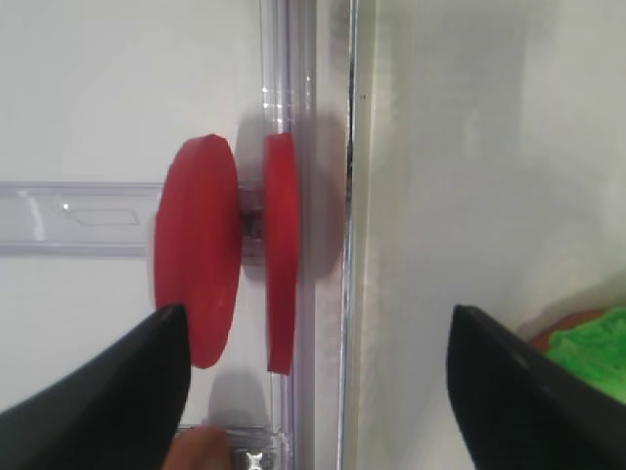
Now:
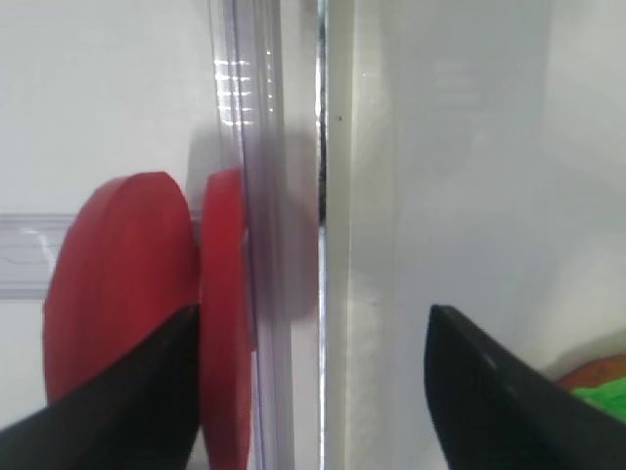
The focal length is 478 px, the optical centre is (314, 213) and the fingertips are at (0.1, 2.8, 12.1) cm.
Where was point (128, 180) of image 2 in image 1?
[205, 139]
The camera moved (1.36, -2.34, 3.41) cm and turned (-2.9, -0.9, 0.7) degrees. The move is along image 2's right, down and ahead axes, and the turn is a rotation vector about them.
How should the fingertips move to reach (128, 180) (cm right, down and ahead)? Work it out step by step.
In image 1: (205, 139)
Lens distortion: small
Without the rotation = (205, 139) rotated by (2.9, 0.9, -0.7) degrees = (211, 116)
Parallax in x = 211 - 128 = 83 px
Pixels from centre = 211 - 314 = -103 px
Depth = (focal length × move right - pixels from centre × move ahead) / parallax = (478 × 1.36 - (-103) × 3.41) / 83 = (650.08 - (-351.23)) / 83 = 1001.31 / 83 = 12.1 cm
Right of the camera = (x - centre x) × depth / focal length = (128 - 314) × 12.1 / 478 = -4.7 cm
Down from the camera = (y - centre y) × depth / focal length = (180 - 213) × 12.1 / 478 = -0.8 cm
From the fingertips = (right, down, depth) - fingertips = (-4.7, -0.8, 12.1) - (0.1, 2.8, 12.1) = (-4.8, -3.6, 0.0) cm
Between the fingers? no
